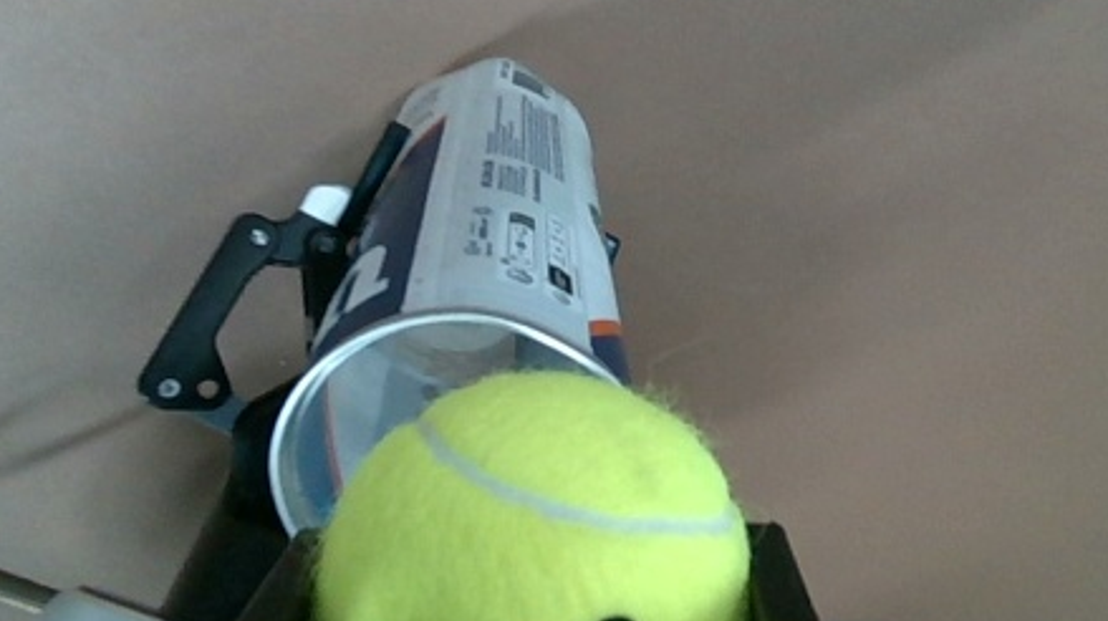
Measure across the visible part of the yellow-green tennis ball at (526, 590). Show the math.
Real size ~ 5.6 cm
Edges: (316, 590), (745, 590)
Size in the image = 745 - 316 = 429 px
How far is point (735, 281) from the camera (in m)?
0.418
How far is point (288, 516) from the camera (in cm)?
19.4
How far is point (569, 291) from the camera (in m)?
0.207
